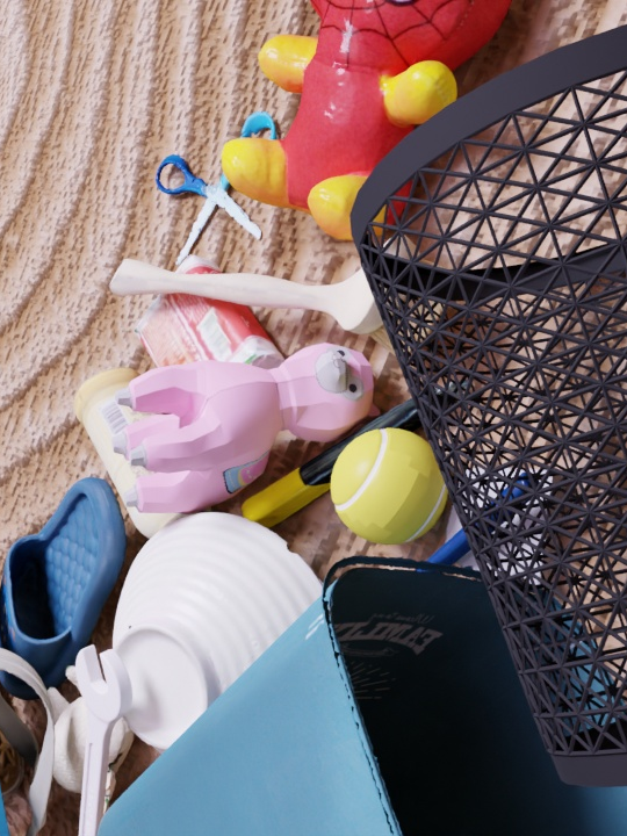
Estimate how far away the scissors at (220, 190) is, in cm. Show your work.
Edges: (155, 182), (278, 141)
Actual size across the line of sight ≈ 9.6 cm
Size in pixels = √((278 − 155)² + (182 − 141)²) = 130 px
Focal length ≈ 1070 px
Depth = focal length × actual size ÷ size in pixels = 1070 × 9.6 ÷ 130 = 79.0 cm
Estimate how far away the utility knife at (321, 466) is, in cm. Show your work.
Edges: (244, 517), (417, 407)
Actual size across the line of sight ≈ 12.4 cm
Size in pixels = √((417 − 244)² + (517 − 407)²) = 205 px
Depth = focal length × actual size ÷ size in pixels = 1070 × 12.4 ÷ 205 = 64.7 cm
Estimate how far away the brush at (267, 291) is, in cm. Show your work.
Edges: (115, 270), (383, 323)
Actual size across the line of sight ≈ 17.0 cm
Size in pixels = √((383 − 115)² + (323 − 270)²) = 273 px
Depth = focal length × actual size ÷ size in pixels = 1070 × 17.0 ÷ 273 = 66.6 cm
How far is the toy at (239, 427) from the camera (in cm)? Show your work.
Edges: (115, 446), (372, 405)
Actual size across the line of sight ≈ 15.9 cm
Size in pixels = √((372 − 115)² + (446 − 405)²) = 260 px
Depth = focal length × actual size ÷ size in pixels = 1070 × 15.9 ÷ 260 = 65.4 cm
